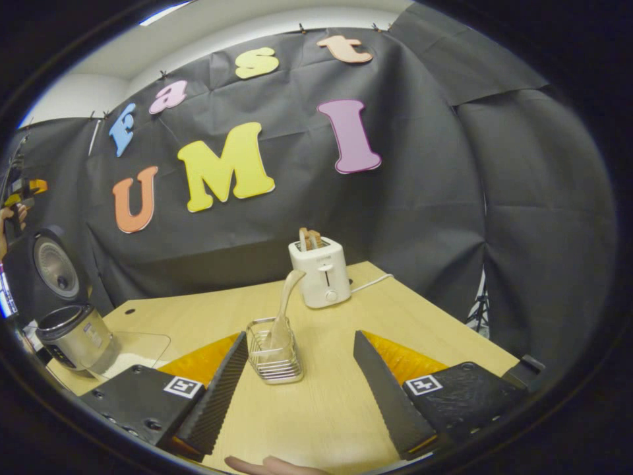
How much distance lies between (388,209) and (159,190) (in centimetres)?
86.8

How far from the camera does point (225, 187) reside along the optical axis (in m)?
0.693

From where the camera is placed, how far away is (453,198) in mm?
664

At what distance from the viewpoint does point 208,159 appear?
675 mm

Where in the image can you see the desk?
(338, 422)

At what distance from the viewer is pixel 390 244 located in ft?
2.416

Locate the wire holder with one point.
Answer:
(274,359)

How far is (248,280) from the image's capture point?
2.449 ft

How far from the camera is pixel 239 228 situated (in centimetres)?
71.3

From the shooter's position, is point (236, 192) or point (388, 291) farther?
point (236, 192)

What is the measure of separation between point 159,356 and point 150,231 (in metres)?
0.594

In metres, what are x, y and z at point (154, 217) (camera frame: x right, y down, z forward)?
(-0.638, -0.110, 0.688)

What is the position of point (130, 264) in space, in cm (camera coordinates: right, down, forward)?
(-82.8, 11.2, 70.1)

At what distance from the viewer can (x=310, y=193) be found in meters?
0.702

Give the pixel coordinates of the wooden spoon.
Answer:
[283, 310]

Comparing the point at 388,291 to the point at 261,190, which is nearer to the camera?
the point at 388,291

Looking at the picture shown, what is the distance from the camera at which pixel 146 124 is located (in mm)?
619

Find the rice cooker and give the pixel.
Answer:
[74, 336]

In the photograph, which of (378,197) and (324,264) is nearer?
(324,264)

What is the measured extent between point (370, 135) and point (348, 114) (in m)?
0.116

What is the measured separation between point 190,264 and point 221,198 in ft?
1.021
